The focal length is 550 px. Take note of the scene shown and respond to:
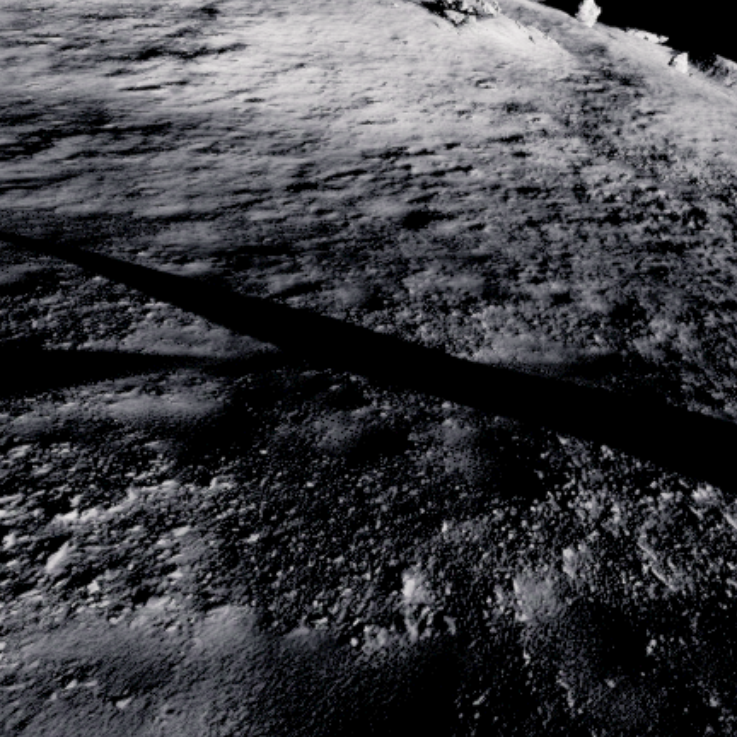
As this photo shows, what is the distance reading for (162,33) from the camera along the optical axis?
24704 millimetres

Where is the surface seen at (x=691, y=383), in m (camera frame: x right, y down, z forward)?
(3.88, 0.19, 6.37)

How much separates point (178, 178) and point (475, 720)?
1329 centimetres

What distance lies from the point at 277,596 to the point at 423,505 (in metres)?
1.16

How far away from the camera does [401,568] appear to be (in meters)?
2.73

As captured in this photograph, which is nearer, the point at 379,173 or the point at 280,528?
the point at 280,528

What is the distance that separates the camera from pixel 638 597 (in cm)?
277

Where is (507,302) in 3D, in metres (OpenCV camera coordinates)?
(2.11, -0.95, 8.28)

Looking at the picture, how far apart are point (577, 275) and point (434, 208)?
4478 millimetres

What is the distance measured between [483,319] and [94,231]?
6.38 metres

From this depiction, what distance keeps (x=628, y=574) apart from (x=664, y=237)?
13.5m

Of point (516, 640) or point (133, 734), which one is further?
point (516, 640)

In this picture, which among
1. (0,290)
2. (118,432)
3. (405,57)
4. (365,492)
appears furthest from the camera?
(405,57)

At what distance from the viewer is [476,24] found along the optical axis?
37.2m

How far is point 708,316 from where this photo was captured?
9.03 meters

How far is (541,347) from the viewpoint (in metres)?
6.96

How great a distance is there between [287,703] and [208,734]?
30 centimetres

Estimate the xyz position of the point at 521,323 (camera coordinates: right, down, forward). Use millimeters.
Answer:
(2138, -596, 7602)

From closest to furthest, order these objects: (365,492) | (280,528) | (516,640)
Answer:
(516,640) → (280,528) → (365,492)

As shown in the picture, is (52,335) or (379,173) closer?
(52,335)

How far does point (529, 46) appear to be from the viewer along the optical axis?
3968cm

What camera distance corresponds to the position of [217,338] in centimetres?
598

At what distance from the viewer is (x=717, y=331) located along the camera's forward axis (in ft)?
27.6
